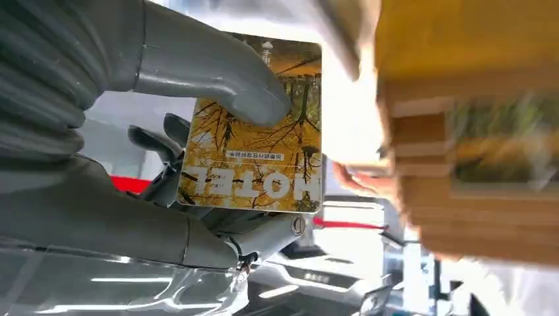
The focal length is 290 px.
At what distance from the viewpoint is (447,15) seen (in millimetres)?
132

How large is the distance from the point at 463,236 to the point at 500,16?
0.546 ft

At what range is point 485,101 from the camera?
11.8 cm

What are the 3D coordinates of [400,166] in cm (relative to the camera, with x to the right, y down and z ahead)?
(7.4, 0.4, 17.4)

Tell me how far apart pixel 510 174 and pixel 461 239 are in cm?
14.4

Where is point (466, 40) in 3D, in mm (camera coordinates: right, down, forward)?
(83, -53, 126)

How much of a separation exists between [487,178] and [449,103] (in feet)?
0.12

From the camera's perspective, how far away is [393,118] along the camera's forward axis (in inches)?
5.97

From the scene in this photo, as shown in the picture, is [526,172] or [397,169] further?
[397,169]

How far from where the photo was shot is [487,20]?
12.3cm

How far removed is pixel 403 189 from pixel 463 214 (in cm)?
4.0

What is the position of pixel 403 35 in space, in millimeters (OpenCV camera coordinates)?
(61, -62, 140)

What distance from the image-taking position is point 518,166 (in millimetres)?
105

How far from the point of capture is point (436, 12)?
0.442 feet

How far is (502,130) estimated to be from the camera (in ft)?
0.37

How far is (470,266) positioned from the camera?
0.72 meters

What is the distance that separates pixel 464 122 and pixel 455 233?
5.07 inches

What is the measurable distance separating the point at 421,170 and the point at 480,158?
2.32 inches

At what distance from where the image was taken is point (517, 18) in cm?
11.8

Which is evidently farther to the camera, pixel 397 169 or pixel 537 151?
pixel 397 169
